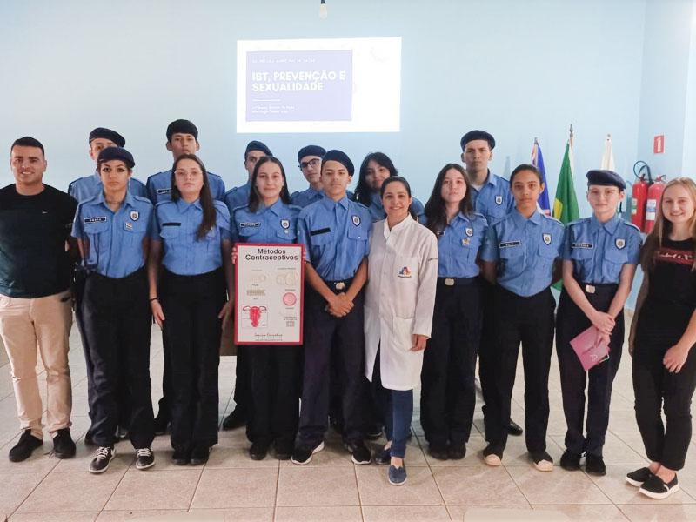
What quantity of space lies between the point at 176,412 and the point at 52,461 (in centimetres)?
73

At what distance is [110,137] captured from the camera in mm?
3195

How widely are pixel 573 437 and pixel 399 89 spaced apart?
428 cm

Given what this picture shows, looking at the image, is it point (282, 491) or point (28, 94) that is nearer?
point (282, 491)

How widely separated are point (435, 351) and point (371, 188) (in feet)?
3.52

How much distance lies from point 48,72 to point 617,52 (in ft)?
21.5

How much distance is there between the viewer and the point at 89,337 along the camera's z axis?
2.69 metres

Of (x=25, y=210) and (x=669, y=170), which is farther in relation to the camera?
(x=669, y=170)

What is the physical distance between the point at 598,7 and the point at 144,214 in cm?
559

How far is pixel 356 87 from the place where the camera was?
5.77 m

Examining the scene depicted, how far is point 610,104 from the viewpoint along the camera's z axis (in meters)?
5.95

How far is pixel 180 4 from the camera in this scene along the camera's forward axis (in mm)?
5891

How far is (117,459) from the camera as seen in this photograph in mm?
2838

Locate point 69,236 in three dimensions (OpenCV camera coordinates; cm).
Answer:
(-151, -13, 281)

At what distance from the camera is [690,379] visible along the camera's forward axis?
2.38m

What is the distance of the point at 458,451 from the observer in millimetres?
2865

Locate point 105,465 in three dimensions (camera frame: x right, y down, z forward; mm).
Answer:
(-1266, 1066, 2709)

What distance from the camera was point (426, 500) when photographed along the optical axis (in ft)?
8.03

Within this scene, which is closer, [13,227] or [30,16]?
[13,227]

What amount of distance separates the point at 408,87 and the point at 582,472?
4.47 metres

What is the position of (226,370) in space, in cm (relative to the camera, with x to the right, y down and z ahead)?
(-108, 97, 461)
